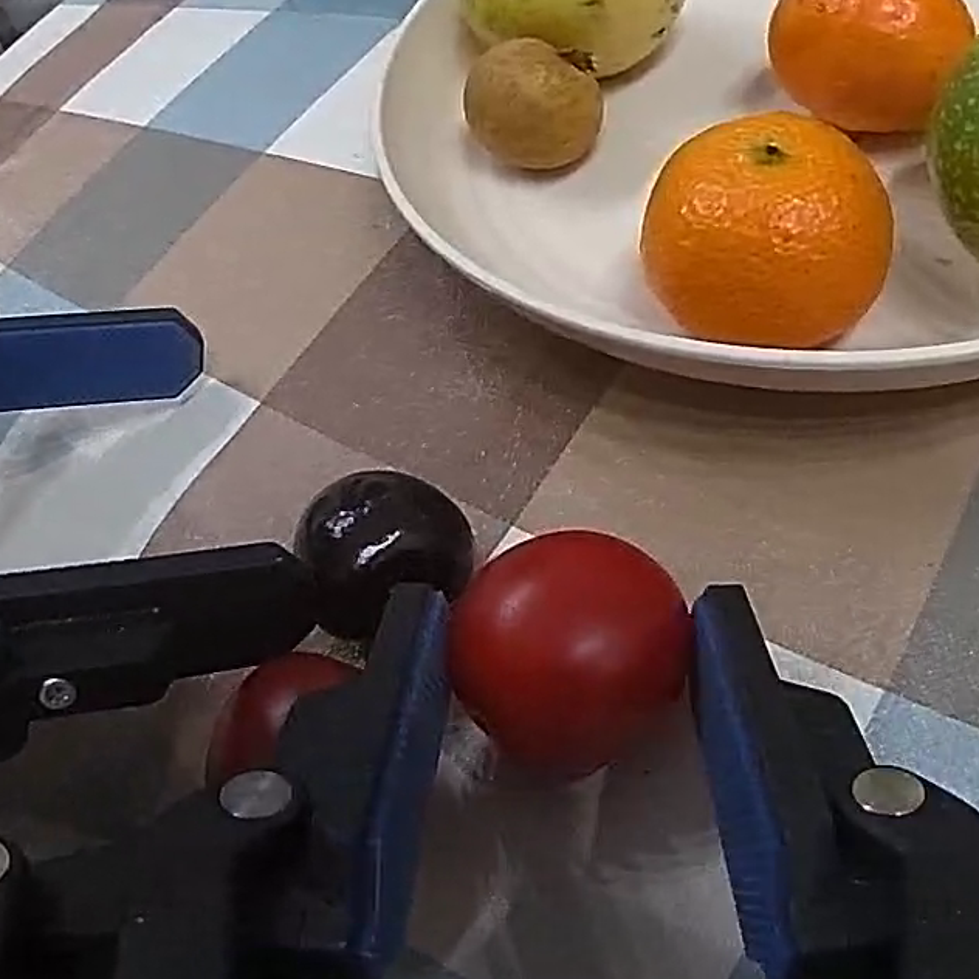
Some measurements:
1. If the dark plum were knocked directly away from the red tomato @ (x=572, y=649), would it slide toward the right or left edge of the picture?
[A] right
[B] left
[B] left
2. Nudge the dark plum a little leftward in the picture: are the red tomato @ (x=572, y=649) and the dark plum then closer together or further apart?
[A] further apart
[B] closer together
[A] further apart
